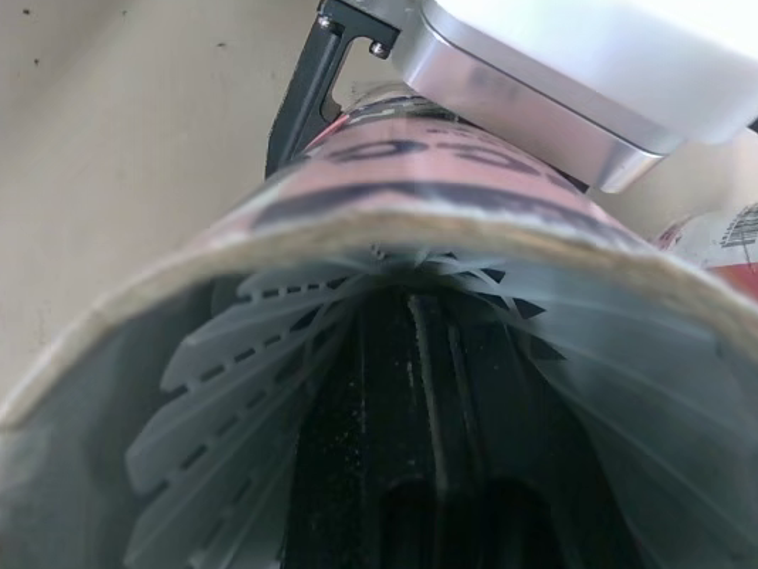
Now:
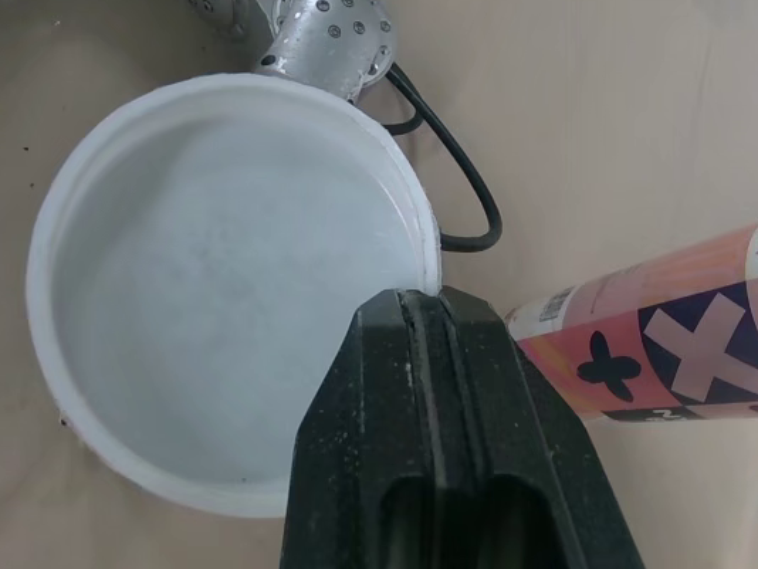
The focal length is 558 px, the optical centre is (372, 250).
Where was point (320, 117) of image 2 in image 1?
moved
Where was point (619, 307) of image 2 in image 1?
out of view
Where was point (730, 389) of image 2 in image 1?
out of view
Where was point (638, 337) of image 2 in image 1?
out of view
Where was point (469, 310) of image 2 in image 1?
on the gripper
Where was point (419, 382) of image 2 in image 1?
on the gripper
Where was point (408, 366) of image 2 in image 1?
on the gripper
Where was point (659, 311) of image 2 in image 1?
out of view
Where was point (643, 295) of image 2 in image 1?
out of view
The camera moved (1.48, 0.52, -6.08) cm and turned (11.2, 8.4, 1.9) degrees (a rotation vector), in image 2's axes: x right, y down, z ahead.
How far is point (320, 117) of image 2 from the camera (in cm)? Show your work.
In image 1: it moved, so can't triangulate
Estimated depth ≈ 10.6 cm
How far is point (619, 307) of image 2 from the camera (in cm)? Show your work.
In image 1: out of view, so can't triangulate
Estimated depth ≈ 20.8 cm
